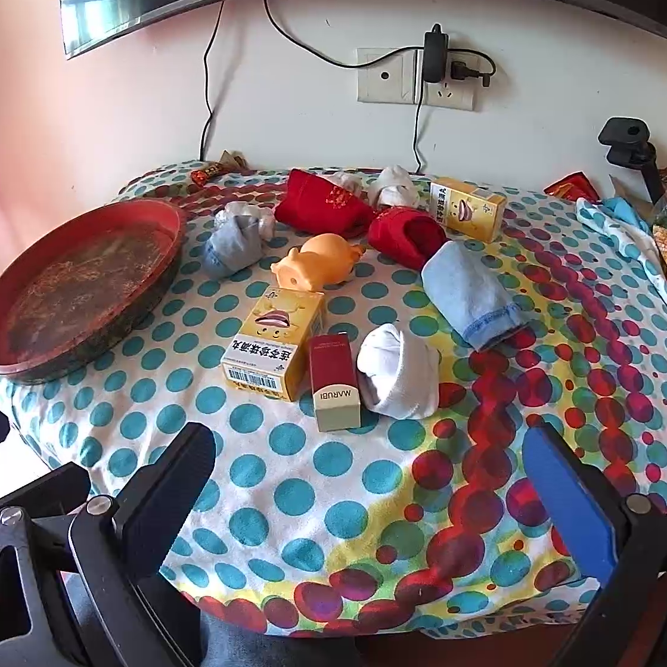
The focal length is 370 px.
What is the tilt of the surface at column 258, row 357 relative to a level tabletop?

2 degrees

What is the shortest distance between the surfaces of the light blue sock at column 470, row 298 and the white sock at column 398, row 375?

1.8 inches

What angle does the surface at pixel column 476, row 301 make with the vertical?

70 degrees

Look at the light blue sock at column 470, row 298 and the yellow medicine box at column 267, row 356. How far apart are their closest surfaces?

3.5 inches

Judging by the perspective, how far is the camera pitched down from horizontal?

46 degrees

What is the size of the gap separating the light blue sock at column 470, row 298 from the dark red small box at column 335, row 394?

3.4 inches

